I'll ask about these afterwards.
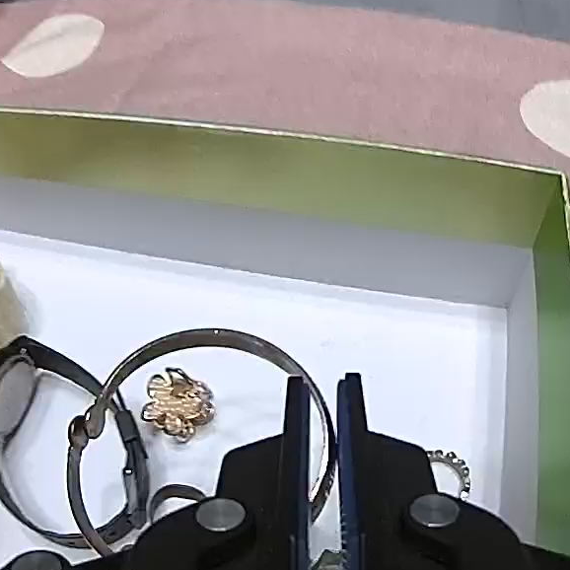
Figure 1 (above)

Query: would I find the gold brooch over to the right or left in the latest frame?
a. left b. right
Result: a
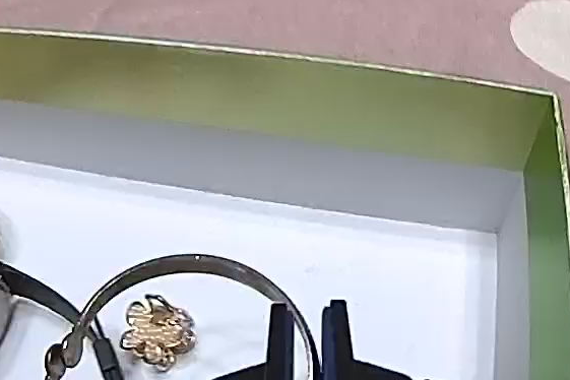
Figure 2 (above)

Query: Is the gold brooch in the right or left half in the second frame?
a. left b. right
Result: a
